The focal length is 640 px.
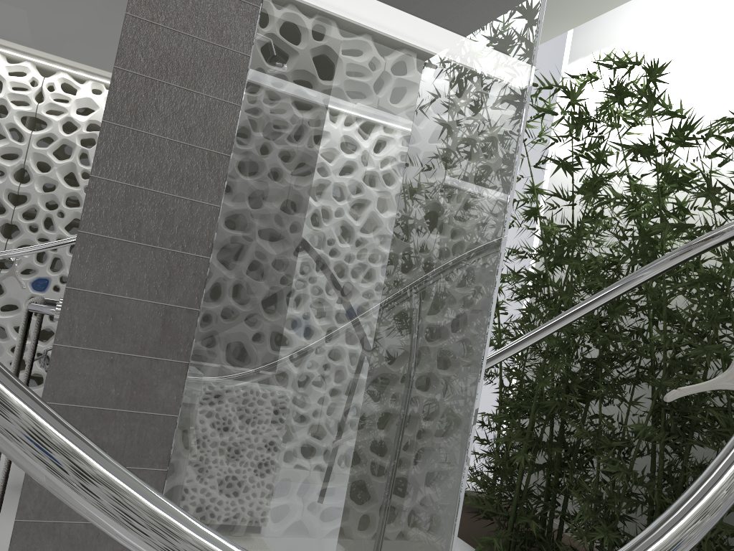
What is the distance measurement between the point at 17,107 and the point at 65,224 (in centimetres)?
107

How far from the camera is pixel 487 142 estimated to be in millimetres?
1956

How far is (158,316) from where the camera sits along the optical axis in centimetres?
155

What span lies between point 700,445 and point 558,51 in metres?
8.51

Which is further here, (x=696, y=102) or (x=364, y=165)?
(x=696, y=102)

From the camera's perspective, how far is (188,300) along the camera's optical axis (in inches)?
62.3

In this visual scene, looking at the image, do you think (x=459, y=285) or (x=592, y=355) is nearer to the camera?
(x=459, y=285)

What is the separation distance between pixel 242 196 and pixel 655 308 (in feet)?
11.4

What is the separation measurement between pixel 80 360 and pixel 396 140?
1014 mm

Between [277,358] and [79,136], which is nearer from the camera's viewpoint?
[277,358]

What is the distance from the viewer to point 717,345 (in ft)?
11.5

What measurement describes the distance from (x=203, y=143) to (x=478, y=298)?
0.92 meters

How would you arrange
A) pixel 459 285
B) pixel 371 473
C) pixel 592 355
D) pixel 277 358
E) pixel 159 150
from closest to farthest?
pixel 159 150 → pixel 277 358 → pixel 371 473 → pixel 459 285 → pixel 592 355

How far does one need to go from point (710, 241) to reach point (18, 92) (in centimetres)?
559

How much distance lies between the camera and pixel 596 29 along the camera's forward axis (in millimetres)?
6253

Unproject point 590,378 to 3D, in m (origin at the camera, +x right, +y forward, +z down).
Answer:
(1.62, 4.62, 0.75)

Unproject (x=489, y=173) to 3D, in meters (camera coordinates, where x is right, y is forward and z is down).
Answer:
(0.38, 1.96, -0.31)

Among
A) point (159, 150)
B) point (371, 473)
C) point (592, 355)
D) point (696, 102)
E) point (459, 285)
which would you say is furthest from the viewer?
point (592, 355)

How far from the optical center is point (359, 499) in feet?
5.85

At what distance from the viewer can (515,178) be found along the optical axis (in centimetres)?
200

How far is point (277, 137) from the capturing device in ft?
5.50

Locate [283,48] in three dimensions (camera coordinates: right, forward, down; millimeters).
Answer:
(-221, 1683, -601)

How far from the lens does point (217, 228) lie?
1.61 meters
